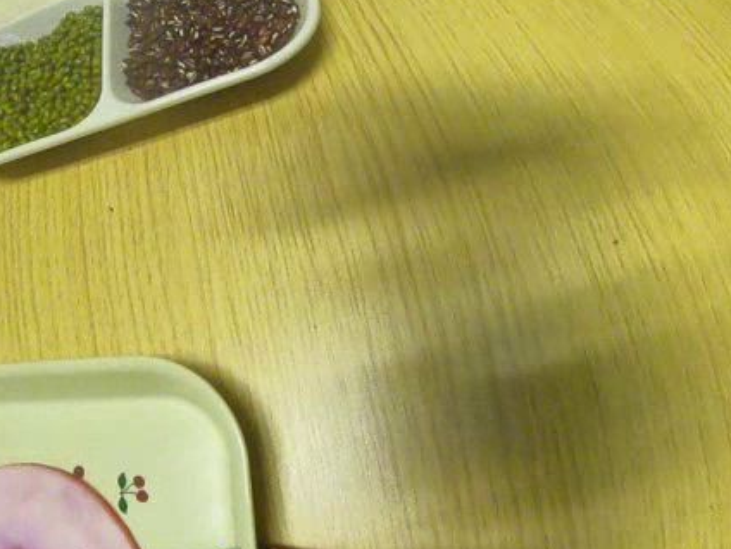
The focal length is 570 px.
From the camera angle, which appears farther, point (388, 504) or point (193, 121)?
point (193, 121)

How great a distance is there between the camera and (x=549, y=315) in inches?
5.45

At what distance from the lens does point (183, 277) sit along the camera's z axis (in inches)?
5.96

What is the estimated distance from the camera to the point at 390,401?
0.444 feet

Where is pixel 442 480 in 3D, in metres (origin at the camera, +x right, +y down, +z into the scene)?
(0.021, 0.057, 0.128)

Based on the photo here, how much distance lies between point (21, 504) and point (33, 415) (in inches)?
1.30

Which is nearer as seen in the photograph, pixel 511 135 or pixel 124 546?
pixel 124 546

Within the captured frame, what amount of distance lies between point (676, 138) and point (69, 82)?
0.677 feet

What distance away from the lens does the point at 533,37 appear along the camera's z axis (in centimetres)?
16.8

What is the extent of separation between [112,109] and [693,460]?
0.670 feet

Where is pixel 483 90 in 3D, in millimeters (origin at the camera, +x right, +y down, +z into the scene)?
(39, -65, 162)

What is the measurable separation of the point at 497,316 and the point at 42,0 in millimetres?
232

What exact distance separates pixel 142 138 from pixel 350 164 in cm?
7.2

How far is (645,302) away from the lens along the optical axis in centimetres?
13.7

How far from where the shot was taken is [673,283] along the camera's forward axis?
13.8cm

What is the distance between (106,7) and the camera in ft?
0.560

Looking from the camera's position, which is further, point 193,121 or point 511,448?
point 193,121

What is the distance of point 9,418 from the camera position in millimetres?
139

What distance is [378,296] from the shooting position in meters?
0.144

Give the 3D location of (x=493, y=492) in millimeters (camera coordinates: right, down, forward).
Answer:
(35, 60, 126)

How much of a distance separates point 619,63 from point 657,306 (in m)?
0.094
